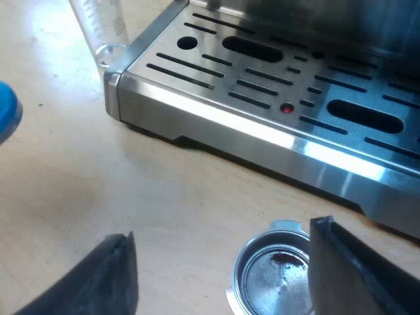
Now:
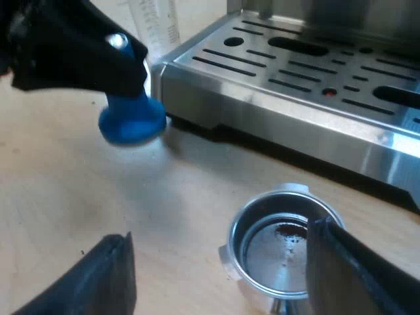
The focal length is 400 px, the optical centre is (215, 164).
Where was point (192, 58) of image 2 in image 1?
[147, 65]
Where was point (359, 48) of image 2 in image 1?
[312, 52]
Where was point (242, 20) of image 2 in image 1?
[192, 13]
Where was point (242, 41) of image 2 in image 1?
[196, 43]
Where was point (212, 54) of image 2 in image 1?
[167, 60]
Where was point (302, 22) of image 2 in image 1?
[252, 17]
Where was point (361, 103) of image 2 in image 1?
[317, 121]
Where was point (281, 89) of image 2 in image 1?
[241, 105]
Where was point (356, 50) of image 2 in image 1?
[309, 55]
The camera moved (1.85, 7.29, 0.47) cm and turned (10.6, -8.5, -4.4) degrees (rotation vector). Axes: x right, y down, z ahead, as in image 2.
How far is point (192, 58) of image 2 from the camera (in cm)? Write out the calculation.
Same point in image 1: (147, 65)
Lens distortion: small
With the camera's turn undone = (147, 65) rotated by (-10.6, 8.5, 4.4) degrees = (213, 139)
Shift in y = 139 − 58 = 81 px
Pixels from centre = 139 − 164 = -25 px
Depth = (focal length × move down − pixels from centre × move ahead) ÷ shift = (400 × 7.29 − (-25) × 0.47) ÷ 81 = (2916 − (-11.75)) ÷ 81 = 2927.75 ÷ 81 = 36.1 cm
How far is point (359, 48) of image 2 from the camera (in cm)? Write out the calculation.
Same point in image 1: (312, 52)
Lens distortion: small
With the camera's turn undone = (312, 52) rotated by (-10.6, 8.5, 4.4) degrees = (379, 135)
Shift in y = 135 − 48 = 87 px
Pixels from centre = 135 − 164 = -29 px
Depth = (focal length × move down − pixels from centre × move ahead) ÷ shift = (400 × 7.29 − (-29) × 0.47) ÷ 87 = (2916 − (-13.63)) ÷ 87 = 2929.63 ÷ 87 = 33.7 cm
